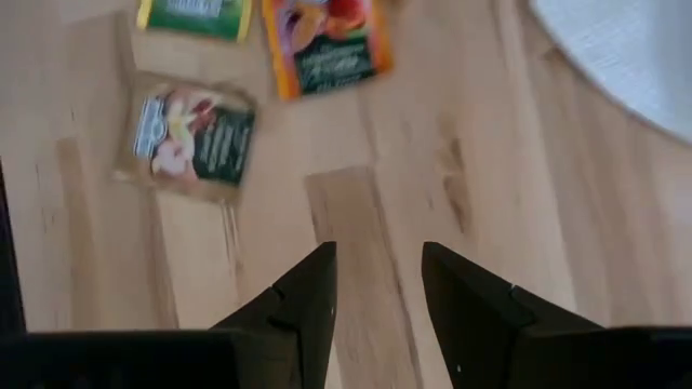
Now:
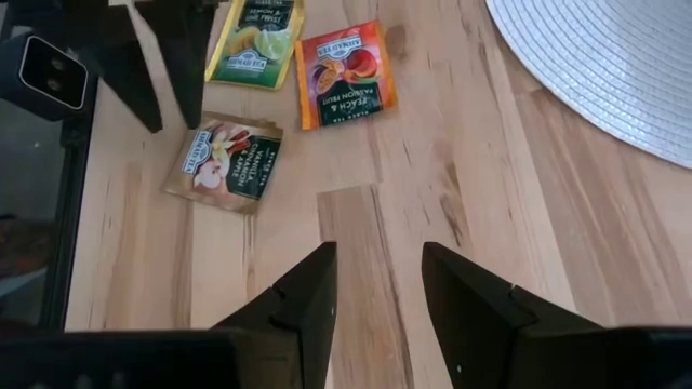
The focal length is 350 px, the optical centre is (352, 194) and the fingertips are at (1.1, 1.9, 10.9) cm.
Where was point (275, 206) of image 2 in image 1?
[257, 193]
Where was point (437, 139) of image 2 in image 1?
[439, 110]
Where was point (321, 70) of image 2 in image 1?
[296, 18]
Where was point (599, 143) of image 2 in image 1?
[610, 114]
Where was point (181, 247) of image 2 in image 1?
[151, 245]
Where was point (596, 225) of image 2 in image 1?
[599, 207]
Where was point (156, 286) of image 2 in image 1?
[129, 287]
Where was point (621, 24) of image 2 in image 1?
out of view
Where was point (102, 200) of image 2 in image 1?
[34, 190]
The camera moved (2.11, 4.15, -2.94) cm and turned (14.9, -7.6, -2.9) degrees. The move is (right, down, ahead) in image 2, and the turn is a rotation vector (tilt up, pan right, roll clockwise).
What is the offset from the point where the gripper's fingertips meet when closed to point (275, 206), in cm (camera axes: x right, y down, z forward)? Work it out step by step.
Match in image 1: (257, 193)
Lens distortion: small
Corrected for the turn = (257, 193) rotated by (-14.9, 7.6, 2.9) degrees = (301, 281)
Shift in y = 281 - 206 = 75 px
Pixels from centre = 281 - 194 = 87 px
Depth = (focal length × move down - pixels from centre × move ahead) / shift = (350 × 4.15 - 87 × (-2.94)) / 75 = (1452.5 - (-255.78)) / 75 = 1708.28 / 75 = 22.8 cm
Right of the camera = (x - centre x) × depth / focal length = (275 - 352) × 22.8 / 350 = -5.0 cm
Down from the camera = (y - centre y) × depth / focal length = (206 - 194) × 22.8 / 350 = 0.8 cm
Offset = (right, down, depth) - fingertips = (-5.0, 0.8, 22.8) - (1.1, 1.9, 10.9) = (-6.1, -1.1, 11.9) cm
Between the fingers? no
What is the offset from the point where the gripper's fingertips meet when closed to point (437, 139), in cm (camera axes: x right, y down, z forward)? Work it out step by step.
Match in image 1: (439, 110)
Lens distortion: small
Corrected for the turn = (439, 110) rotated by (-14.9, 7.6, 2.9) degrees = (489, 207)
Shift in y = 207 - 139 = 68 px
Pixels from centre = 207 - 194 = 13 px
Depth = (focal length × move down - pixels from centre × move ahead) / shift = (350 × 4.15 - 13 × (-2.94)) / 68 = (1452.5 - (-38.22)) / 68 = 1490.72 / 68 = 21.9 cm
Right of the camera = (x - centre x) × depth / focal length = (437 - 352) × 21.9 / 350 = 5.3 cm
Down from the camera = (y - centre y) × depth / focal length = (139 - 194) × 21.9 / 350 = -3.4 cm
Offset = (right, down, depth) - fingertips = (5.3, -3.4, 21.9) - (1.1, 1.9, 10.9) = (4.2, -5.3, 11.0) cm
Between the fingers? no
